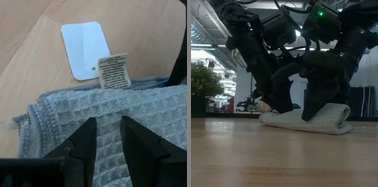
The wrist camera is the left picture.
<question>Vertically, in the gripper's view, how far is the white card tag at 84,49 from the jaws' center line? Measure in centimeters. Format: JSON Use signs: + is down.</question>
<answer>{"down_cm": -4.3}</answer>
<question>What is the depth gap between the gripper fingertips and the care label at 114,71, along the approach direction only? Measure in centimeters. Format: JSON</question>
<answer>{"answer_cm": 4.2}</answer>
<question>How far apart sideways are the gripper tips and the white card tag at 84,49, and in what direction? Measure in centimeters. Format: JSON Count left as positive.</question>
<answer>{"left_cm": 1.6}</answer>
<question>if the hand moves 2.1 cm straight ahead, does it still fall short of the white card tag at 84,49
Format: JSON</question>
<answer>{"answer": true}</answer>
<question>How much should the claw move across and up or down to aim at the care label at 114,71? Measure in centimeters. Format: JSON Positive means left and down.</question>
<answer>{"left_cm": -0.9, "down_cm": -2.6}</answer>
